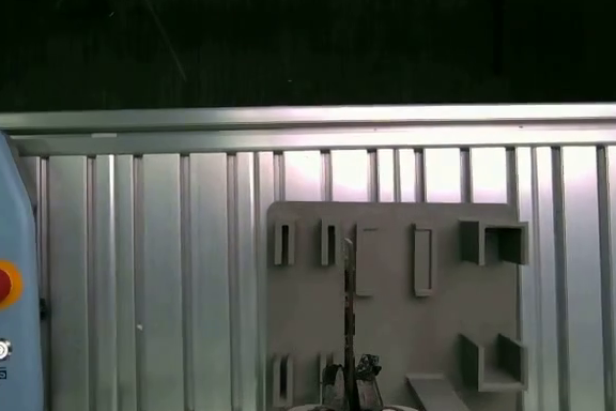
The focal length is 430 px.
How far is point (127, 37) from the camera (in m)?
1.157
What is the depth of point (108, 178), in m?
0.355
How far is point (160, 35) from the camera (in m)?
1.158
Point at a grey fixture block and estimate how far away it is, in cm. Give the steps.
Pixel: (501, 245)
Endpoints: (460, 242), (527, 242)
Size in pixels = 527 - 460 = 67 px
Physical size ≈ 5.0 cm
Depth = focal length * physical size / size in pixels = 430 * 5.0 / 67 = 32.1 cm
